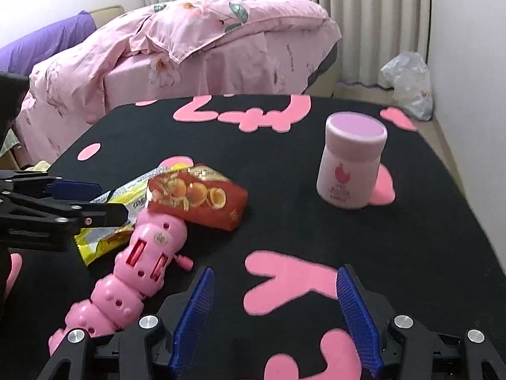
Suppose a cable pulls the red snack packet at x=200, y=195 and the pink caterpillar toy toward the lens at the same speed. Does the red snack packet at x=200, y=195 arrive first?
No

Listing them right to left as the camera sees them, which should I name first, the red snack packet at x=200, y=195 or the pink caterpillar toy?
The red snack packet

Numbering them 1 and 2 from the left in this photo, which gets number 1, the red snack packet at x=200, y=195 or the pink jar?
The red snack packet

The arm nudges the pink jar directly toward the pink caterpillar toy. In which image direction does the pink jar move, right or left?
Left

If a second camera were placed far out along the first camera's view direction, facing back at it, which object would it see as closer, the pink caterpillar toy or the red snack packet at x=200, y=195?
The red snack packet

